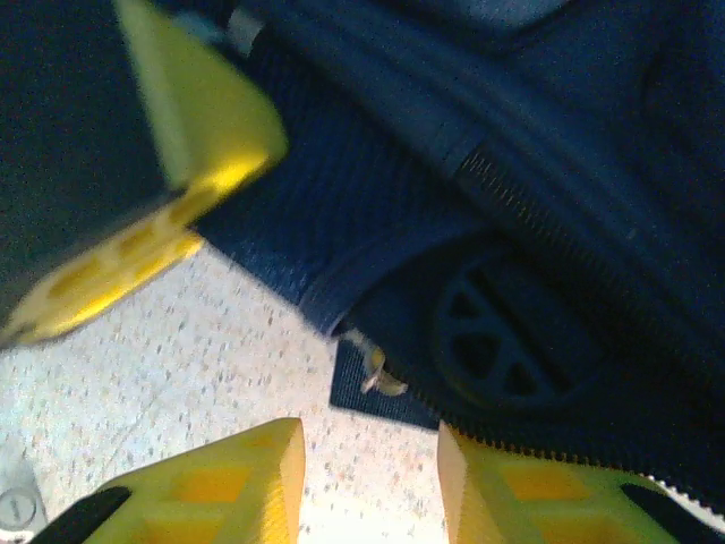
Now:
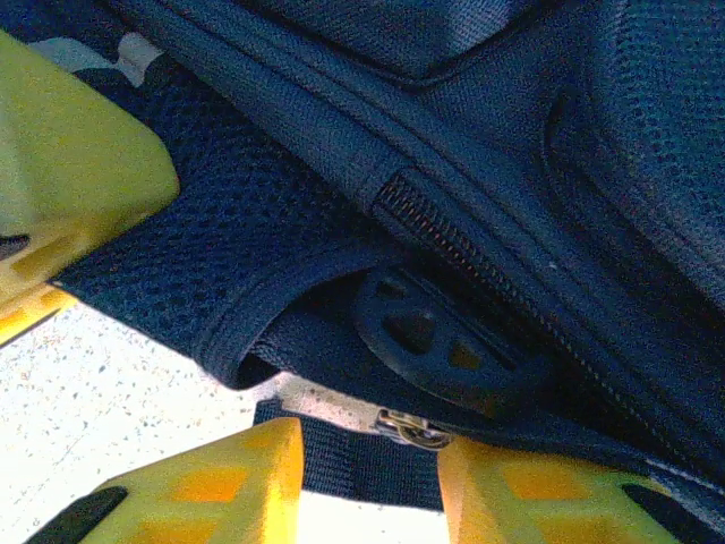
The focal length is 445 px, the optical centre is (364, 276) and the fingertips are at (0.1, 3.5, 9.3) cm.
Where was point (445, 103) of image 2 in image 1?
[532, 67]
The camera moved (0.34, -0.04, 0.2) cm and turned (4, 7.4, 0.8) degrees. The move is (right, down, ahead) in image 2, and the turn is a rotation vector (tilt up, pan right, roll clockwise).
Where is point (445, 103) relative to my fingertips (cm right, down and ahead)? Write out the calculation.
In image 1: (532, 67)
Lens distortion: too large to triangulate
Depth by eye ≈ 9.4 cm
Right of the camera = (x − centre x) × depth ÷ focal length = (445 − 364) × 9.4 ÷ 445 = 1.7 cm
Down from the camera = (y − centre y) × depth ÷ focal length = (103 − 276) × 9.4 ÷ 445 = -3.7 cm
Offset = (right, down, depth) − fingertips = (1.7, -3.7, 9.4) − (0.1, 3.5, 9.3) = (1.6, -7.2, 0.1) cm
Between the fingers? no
